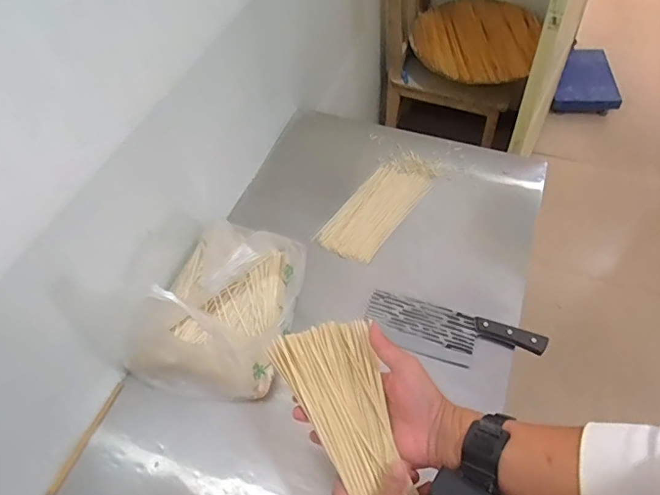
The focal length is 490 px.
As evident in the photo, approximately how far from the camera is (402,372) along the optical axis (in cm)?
50.2

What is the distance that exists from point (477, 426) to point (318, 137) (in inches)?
35.55

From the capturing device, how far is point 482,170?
3.516 ft

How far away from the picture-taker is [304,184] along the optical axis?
1197mm

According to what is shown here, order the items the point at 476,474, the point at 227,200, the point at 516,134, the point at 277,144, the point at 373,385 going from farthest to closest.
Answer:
1. the point at 516,134
2. the point at 277,144
3. the point at 227,200
4. the point at 373,385
5. the point at 476,474

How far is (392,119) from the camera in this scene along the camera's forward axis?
6.213 feet

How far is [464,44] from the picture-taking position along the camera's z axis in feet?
5.33

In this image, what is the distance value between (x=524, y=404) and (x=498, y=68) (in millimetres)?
1143

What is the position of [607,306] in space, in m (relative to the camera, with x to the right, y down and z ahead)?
(0.986, 0.210, 1.667)

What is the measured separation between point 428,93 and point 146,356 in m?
1.36

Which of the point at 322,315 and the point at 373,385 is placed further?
the point at 322,315

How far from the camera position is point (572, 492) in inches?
15.17

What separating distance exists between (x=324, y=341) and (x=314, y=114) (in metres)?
0.77

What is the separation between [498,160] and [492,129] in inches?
27.70

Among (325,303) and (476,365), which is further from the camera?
(325,303)

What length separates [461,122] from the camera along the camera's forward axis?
6.588ft

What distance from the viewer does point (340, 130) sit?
1.25 m

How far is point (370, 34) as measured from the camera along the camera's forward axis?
1.58 m

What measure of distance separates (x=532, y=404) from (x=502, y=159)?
1.00 m

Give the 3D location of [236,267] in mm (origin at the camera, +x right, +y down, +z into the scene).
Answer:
(-127, 27, 683)

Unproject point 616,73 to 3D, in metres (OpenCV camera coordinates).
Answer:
(1.351, -0.825, 2.207)

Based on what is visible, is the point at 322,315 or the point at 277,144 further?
the point at 277,144

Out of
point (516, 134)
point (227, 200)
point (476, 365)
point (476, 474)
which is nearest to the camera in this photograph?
point (476, 474)
